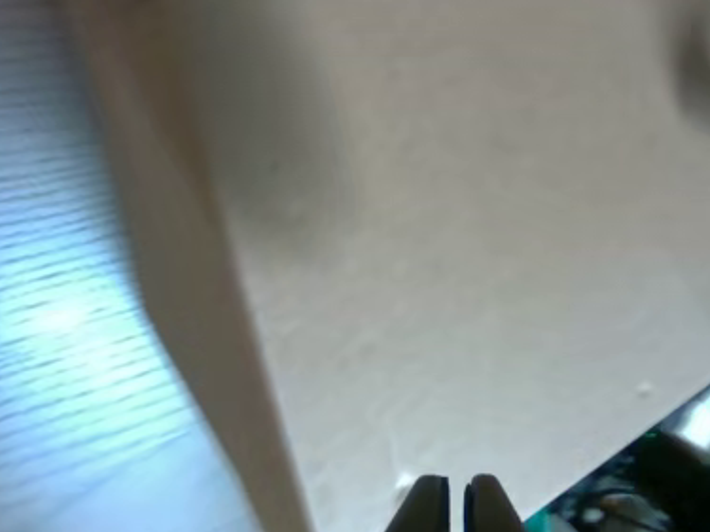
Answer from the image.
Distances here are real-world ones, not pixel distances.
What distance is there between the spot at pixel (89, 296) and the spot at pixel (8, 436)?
6.0cm
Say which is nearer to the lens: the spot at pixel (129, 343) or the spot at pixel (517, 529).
The spot at pixel (517, 529)
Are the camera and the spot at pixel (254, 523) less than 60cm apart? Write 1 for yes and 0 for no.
1
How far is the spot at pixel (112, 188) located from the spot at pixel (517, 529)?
18.3cm
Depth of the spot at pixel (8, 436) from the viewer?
23.6cm
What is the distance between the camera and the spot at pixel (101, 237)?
22.0cm
